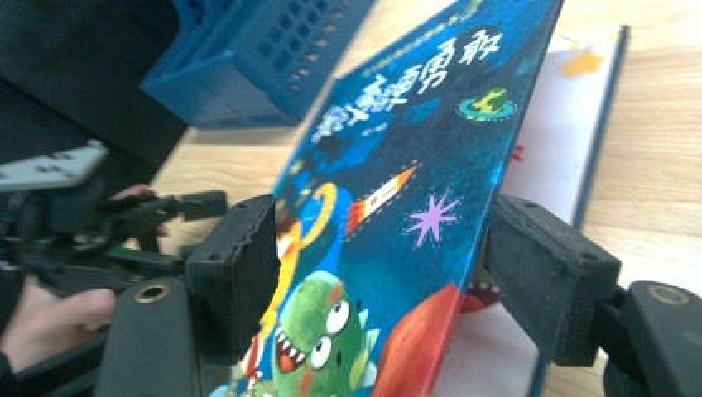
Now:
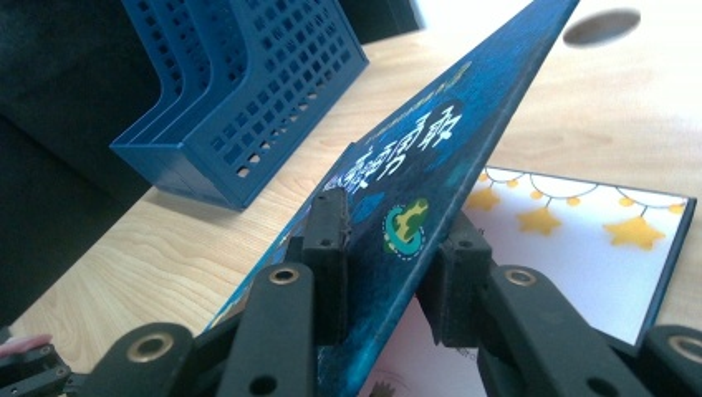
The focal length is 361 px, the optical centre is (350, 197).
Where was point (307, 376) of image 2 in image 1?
on the gripper
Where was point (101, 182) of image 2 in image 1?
[129, 148]
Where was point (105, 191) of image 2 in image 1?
[134, 156]
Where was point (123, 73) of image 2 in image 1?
[128, 30]
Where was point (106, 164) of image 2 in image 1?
[130, 129]
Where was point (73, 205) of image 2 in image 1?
[107, 173]
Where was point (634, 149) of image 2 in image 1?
out of view
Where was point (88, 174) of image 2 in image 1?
[115, 141]
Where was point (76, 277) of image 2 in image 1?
hidden
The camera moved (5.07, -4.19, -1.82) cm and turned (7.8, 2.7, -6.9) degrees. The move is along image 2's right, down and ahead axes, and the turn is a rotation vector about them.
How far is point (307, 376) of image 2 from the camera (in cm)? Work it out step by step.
Same point in image 1: it moves with the camera, so can't triangulate
Depth ≈ 4.8 cm
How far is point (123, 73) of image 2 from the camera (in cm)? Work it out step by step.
Same point in image 1: (128, 30)
Lens distortion: small
Without the rotation = (128, 30) rotated by (-7.8, -2.7, 6.9) degrees = (136, 57)
Shift in y = 57 - 73 = -16 px
Pixels from centre = 57 - 197 = -140 px
Depth = (focal length * move down - pixels from centre * move ahead) / shift = (361 * (-4.19) - (-140) * (-1.82)) / (-16) = (-1512.59 - 254.8) / (-16) = -1767.39 / (-16) = 110.5 cm
